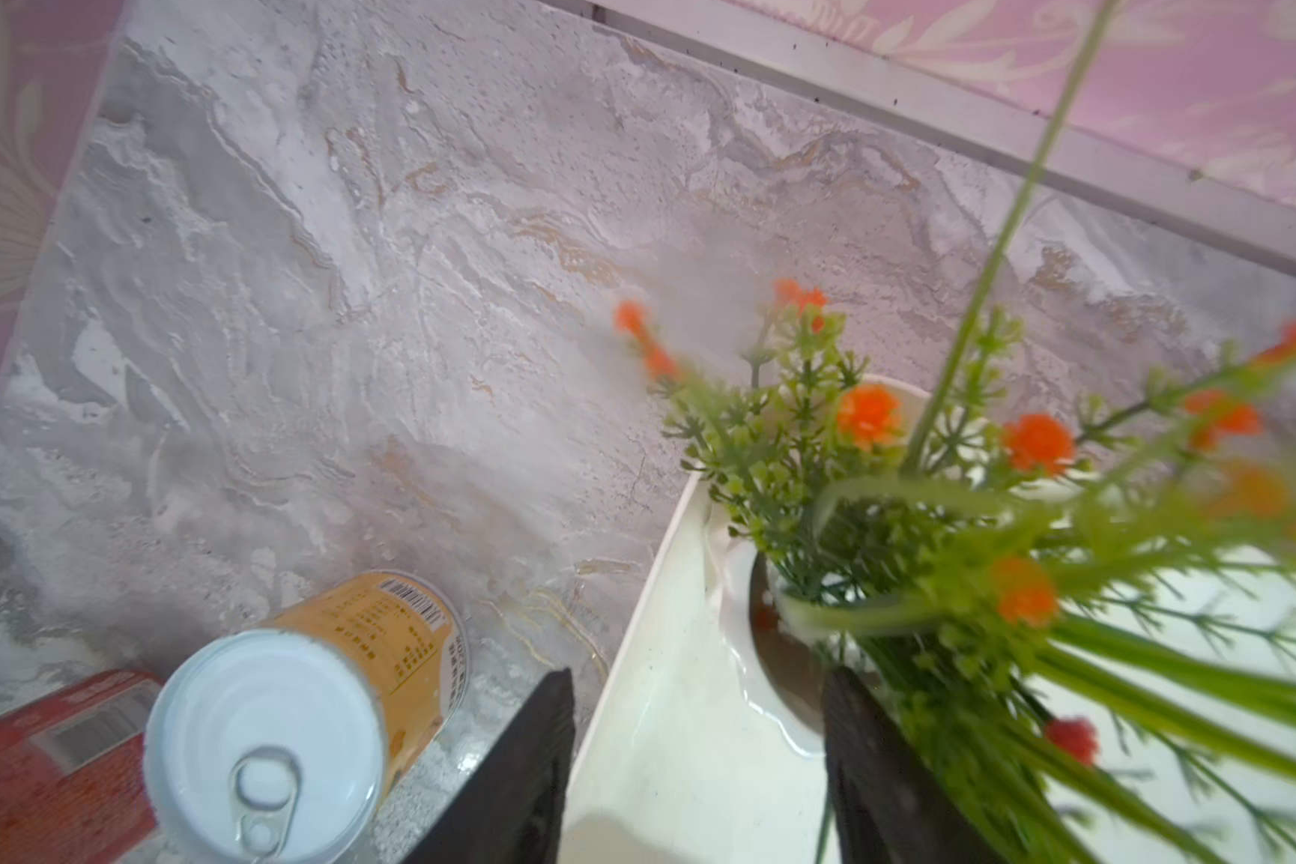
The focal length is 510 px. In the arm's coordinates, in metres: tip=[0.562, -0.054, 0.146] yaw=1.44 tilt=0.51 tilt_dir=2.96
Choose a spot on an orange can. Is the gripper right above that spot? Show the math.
Orange can: at (299, 704)
Going straight down, the gripper lands at: (693, 542)
Gap right in the picture ≈ -0.126 m
Gap up in the picture ≈ -0.035 m
Picture right, in the arm's axes = (cos(yaw), sin(yaw)) = (cos(1.44), sin(1.44)) = (0.130, 0.991)
Picture up, in the arm's axes = (-sin(yaw), cos(yaw)) = (-0.991, 0.130)
Move = gap right · picture right + gap up · picture up = -0.126 · (0.130, 0.991) + (-0.035) · (-0.991, 0.130) = (0.018, -0.129) m
New position = tip + move = (0.562, -0.054) + (0.018, -0.129) = (0.580, -0.183) m
Length of the move = √(0.018² + (-0.129)²) = 0.130 m
Lined up (within 0.02 m)? 0.130 ≥ 0.02, so no
